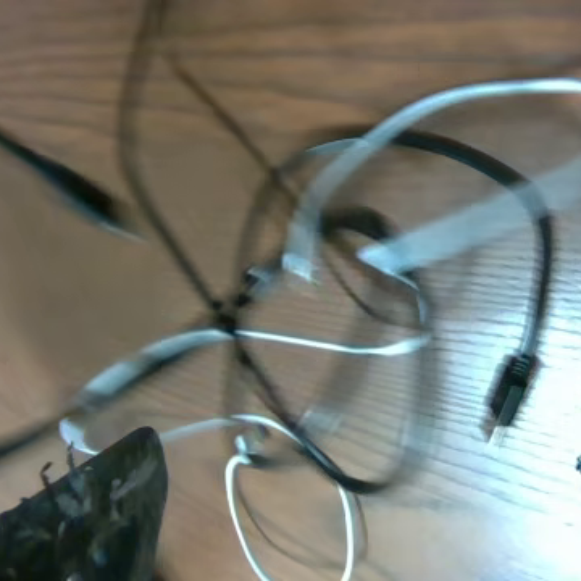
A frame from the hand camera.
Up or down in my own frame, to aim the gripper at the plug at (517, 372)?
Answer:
Down.
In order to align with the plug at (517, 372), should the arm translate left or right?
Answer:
Right.
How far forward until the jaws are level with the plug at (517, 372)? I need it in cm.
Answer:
~11.0 cm.
